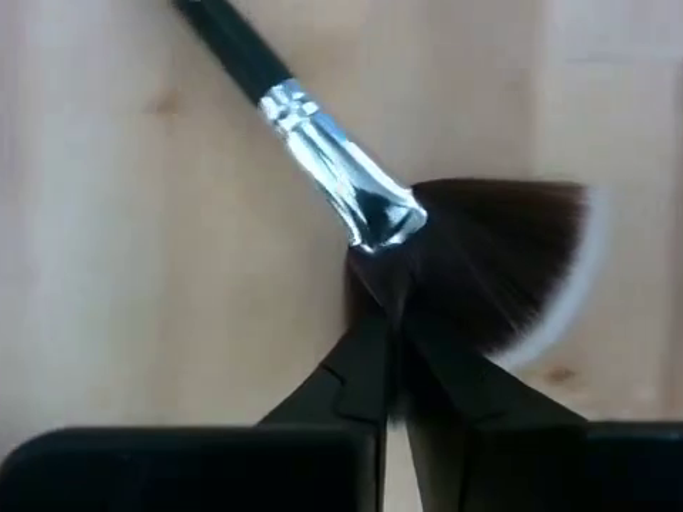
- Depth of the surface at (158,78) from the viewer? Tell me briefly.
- I'd say 4.8 inches.
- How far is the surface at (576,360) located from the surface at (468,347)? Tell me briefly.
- Roughly 1.7 inches.
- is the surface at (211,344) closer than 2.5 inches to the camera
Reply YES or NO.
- NO
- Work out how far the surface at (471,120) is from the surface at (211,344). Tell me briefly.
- That's roughly 3.4 inches.
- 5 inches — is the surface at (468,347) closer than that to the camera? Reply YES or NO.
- YES
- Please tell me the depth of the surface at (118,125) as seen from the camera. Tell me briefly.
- The depth is 4.9 inches.
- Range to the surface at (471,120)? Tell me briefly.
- Roughly 4.3 inches from the viewpoint.
